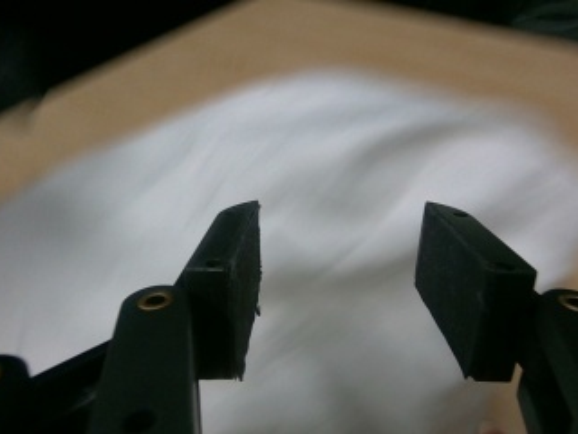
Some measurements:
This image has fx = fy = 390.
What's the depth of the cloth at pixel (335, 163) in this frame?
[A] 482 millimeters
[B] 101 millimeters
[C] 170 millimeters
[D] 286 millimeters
D

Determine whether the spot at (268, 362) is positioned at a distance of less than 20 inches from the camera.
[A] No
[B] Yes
B

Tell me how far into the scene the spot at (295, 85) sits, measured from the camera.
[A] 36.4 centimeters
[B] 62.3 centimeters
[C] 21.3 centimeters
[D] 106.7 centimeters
A

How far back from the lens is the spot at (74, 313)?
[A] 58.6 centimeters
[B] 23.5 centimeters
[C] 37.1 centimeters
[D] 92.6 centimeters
B

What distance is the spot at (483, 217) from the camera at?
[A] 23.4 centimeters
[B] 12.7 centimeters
A

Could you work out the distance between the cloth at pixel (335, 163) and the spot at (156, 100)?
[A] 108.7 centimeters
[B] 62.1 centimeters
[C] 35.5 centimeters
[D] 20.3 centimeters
D

